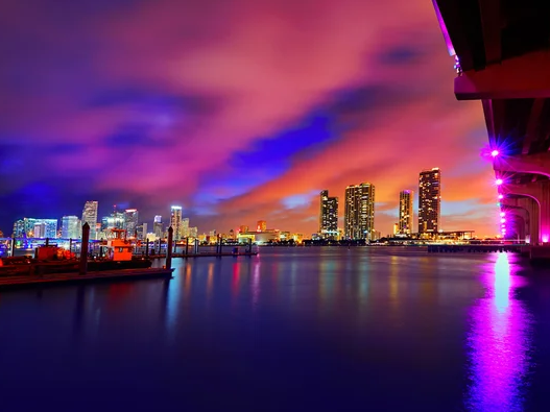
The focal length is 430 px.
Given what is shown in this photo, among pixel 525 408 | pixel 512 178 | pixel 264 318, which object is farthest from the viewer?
pixel 512 178

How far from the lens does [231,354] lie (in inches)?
416

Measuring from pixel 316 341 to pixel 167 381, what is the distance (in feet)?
15.3

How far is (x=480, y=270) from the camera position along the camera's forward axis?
141 feet

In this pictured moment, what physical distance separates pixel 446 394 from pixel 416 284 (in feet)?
74.1

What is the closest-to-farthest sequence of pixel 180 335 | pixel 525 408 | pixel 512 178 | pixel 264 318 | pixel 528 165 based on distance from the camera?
pixel 525 408, pixel 180 335, pixel 264 318, pixel 528 165, pixel 512 178

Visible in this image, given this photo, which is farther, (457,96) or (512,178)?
(512,178)

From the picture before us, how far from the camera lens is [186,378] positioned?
28.2ft

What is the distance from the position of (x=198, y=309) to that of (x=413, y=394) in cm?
1158

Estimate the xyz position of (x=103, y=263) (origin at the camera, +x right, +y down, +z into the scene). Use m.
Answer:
(-11.78, 3.96, 29.70)

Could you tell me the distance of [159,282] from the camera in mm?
27688

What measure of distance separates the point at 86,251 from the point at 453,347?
21139 millimetres

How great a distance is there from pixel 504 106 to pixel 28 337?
24344mm

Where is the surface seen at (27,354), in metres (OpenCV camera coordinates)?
(-5.99, 3.59, 10.49)

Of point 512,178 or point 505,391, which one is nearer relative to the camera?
point 505,391

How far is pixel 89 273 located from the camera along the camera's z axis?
1022 inches

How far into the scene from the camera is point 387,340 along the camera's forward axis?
11.9 meters

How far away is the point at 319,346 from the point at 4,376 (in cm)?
704

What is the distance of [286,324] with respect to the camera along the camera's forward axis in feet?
47.1

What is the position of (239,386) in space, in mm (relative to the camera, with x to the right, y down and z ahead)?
(-666, 3402, 8089)

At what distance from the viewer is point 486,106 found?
22.6m

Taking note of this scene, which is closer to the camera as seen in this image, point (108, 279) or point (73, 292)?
point (73, 292)

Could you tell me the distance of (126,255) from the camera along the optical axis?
1316 inches
